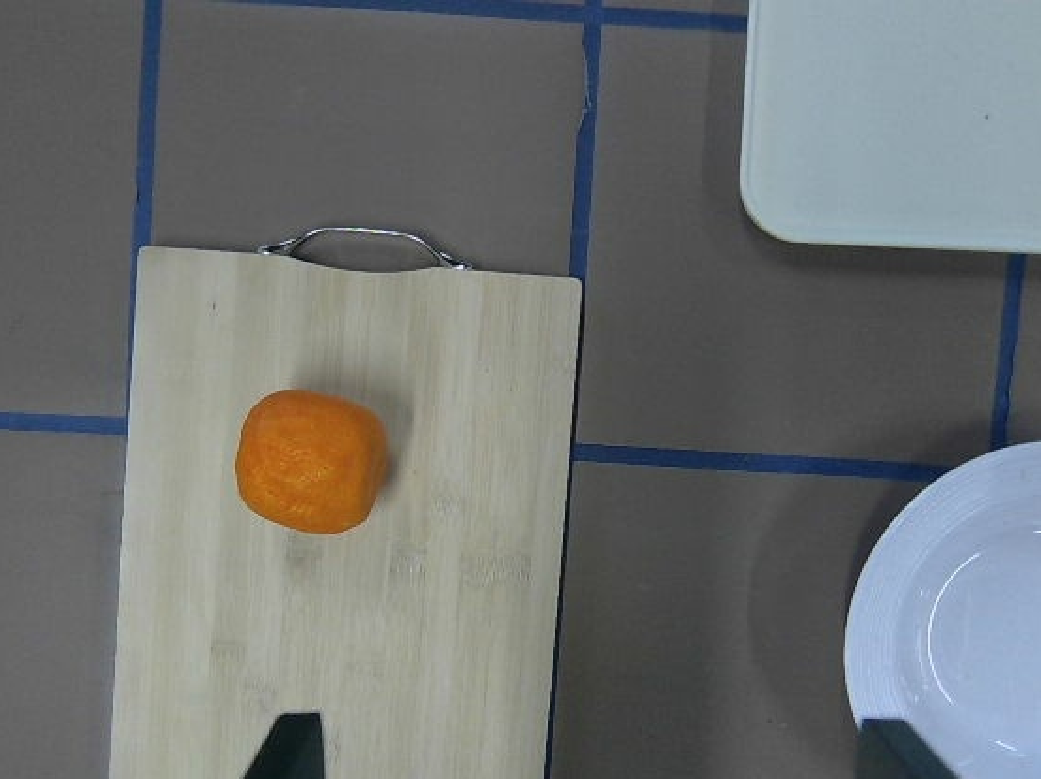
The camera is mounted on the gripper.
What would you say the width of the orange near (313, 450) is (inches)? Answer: 2.8
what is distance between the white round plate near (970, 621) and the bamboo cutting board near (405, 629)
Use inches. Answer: 12.4
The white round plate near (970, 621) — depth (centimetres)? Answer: 48.9
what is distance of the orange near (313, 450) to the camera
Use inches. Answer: 16.2
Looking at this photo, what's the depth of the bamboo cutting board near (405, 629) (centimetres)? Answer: 48.4
